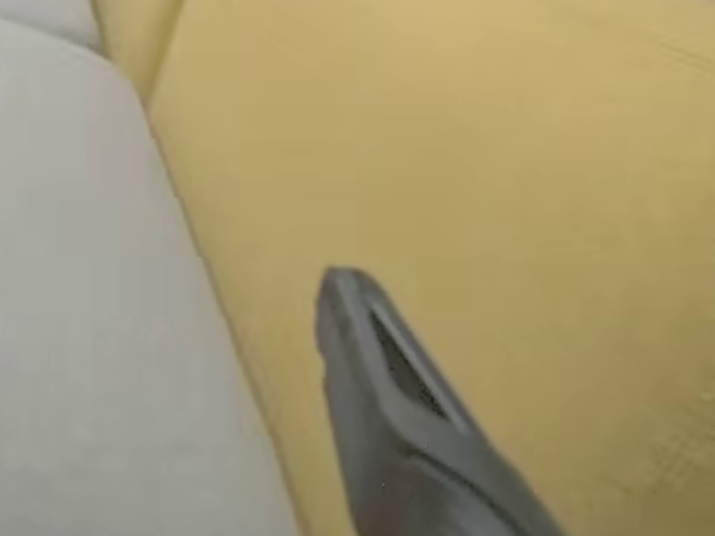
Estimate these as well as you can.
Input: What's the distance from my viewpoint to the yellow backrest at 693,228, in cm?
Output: About 43.2 centimeters from the camera.
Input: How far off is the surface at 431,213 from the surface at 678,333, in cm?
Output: Roughly 19.2 centimeters in a straight line.
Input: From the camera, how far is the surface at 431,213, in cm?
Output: About 58.4 centimeters from the camera.
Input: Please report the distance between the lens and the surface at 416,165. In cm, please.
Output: I'd say 61.7 centimeters.
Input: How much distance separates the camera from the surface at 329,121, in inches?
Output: I'd estimate 29.6 inches.
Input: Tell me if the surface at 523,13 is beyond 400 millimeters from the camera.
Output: Yep
